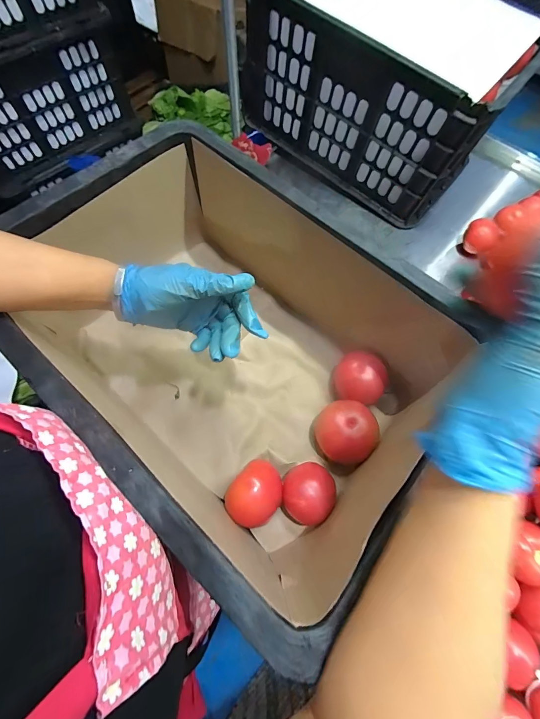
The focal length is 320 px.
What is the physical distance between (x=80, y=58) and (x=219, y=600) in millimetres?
1176

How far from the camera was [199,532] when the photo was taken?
24.3 centimetres

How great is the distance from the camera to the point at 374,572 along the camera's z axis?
22.1 cm

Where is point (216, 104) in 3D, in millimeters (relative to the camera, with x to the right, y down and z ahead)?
(-204, -991, 1145)

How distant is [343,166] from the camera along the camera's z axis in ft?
2.218

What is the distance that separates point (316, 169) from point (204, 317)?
22.88 inches

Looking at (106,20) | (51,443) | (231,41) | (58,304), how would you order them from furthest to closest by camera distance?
(106,20), (231,41), (58,304), (51,443)

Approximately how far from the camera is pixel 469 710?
0.562 feet

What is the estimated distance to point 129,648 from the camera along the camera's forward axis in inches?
7.60

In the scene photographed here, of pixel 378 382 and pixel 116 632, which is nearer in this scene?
pixel 116 632

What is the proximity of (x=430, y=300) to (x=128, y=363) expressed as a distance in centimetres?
42.0

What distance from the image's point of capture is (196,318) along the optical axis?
0.343 metres

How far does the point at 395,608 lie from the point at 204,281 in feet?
0.906

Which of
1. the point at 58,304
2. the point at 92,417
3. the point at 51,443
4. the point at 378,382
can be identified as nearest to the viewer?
the point at 51,443

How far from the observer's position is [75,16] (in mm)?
699

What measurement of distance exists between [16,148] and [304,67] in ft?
2.551

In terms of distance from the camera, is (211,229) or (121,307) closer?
(121,307)

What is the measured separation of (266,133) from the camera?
71.0 cm

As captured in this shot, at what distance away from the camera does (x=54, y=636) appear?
0.585ft

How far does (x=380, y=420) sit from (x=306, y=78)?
654mm

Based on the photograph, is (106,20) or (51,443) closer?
(51,443)

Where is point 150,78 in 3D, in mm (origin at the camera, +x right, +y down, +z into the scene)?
(-694, -1651, 1725)

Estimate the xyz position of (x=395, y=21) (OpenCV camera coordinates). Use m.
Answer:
(0.284, -0.770, 0.653)
